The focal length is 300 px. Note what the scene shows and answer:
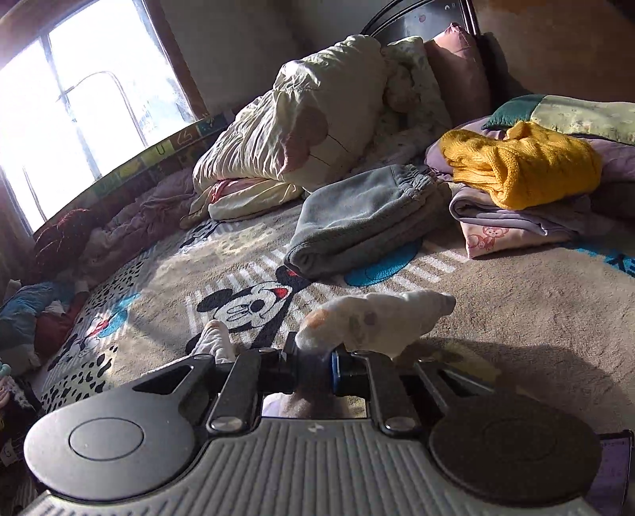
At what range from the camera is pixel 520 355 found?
0.618 ft

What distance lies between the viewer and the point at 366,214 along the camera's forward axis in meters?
0.41

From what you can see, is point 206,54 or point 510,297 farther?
point 206,54

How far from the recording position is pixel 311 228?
0.42m

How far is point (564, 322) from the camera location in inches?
7.32

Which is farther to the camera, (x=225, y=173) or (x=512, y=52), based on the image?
(x=225, y=173)

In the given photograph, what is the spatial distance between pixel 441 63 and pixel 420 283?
725 mm

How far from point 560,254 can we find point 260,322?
37.9 cm

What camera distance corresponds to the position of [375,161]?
0.66 m

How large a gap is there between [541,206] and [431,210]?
15.4cm

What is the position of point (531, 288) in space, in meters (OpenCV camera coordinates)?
(0.216, 0.020, 0.235)

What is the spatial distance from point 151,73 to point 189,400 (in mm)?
1849

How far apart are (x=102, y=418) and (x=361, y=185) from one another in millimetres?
462

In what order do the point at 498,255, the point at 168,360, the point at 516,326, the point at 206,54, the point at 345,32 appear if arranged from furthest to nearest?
the point at 206,54 → the point at 345,32 → the point at 168,360 → the point at 498,255 → the point at 516,326

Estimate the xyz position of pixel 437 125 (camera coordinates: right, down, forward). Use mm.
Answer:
(351, -406, 720)

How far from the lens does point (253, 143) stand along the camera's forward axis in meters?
0.75

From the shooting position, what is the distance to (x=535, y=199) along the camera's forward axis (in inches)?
9.64

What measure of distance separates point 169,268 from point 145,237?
517 mm

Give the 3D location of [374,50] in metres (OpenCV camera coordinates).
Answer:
(0.181, -0.652, 0.695)

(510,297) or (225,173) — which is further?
(225,173)

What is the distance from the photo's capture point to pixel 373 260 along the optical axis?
0.39 metres

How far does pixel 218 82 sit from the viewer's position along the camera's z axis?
138.1 centimetres

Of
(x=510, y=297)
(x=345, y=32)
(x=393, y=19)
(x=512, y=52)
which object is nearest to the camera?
(x=510, y=297)
